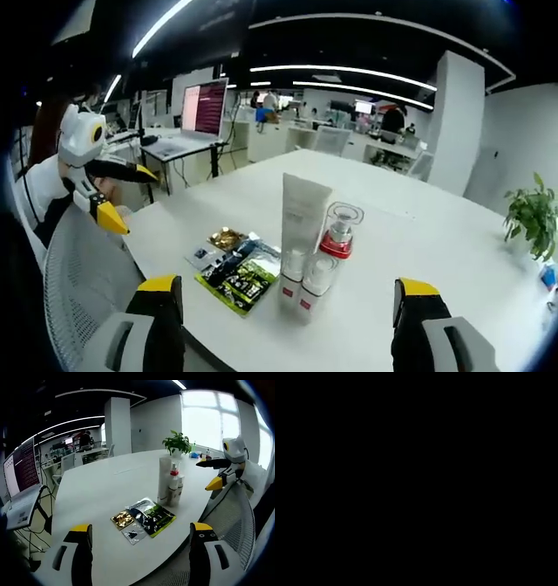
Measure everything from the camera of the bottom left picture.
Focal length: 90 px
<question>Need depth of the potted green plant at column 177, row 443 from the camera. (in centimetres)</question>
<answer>around 98 cm</answer>
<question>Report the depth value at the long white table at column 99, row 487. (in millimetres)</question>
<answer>around 486 mm</answer>
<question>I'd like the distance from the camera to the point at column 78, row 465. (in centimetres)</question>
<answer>around 197 cm</answer>
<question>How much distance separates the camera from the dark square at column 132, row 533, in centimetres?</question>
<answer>around 24 cm</answer>
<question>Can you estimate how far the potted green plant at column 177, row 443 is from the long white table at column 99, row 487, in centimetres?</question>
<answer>around 98 cm</answer>
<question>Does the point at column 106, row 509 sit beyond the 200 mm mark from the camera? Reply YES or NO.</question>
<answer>YES</answer>
